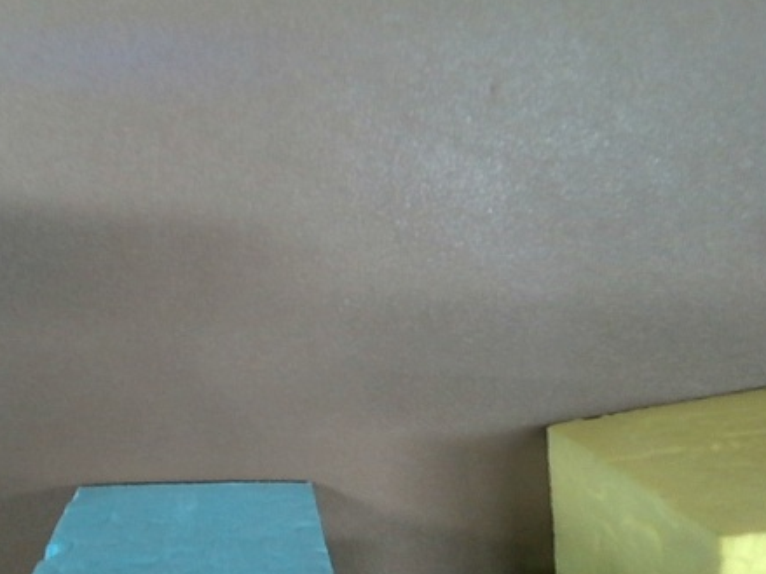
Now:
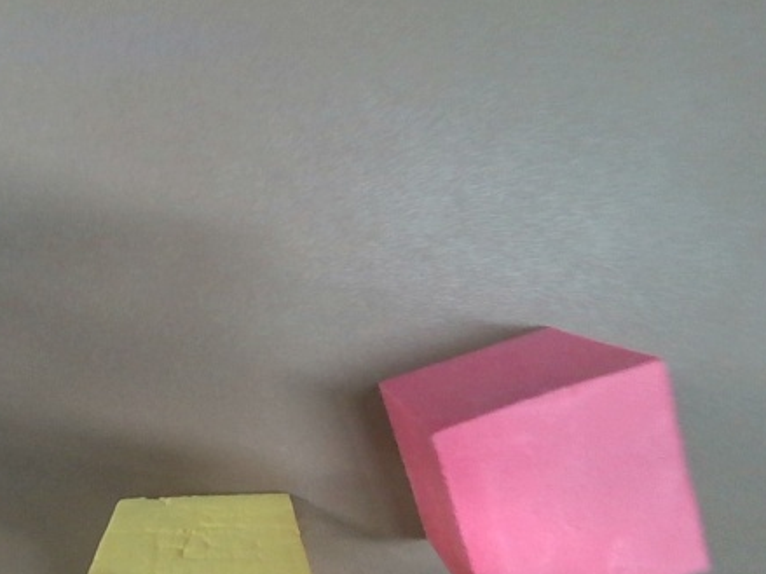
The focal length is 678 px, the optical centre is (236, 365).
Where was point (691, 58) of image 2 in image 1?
out of view
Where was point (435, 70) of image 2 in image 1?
out of view
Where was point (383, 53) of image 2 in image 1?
out of view
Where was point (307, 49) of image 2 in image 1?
out of view
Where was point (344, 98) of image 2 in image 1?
out of view
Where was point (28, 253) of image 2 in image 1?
[425, 100]
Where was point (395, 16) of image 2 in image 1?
out of view
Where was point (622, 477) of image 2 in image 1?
out of view
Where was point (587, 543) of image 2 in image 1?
out of view
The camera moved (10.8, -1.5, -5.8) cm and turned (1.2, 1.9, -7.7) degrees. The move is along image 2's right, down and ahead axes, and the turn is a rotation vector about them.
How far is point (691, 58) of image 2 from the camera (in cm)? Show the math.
Same point in image 1: out of view, so can't triangulate
Depth ≈ 20.0 cm
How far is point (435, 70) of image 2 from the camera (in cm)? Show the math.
Same point in image 1: out of view, so can't triangulate
Depth ≈ 20.0 cm
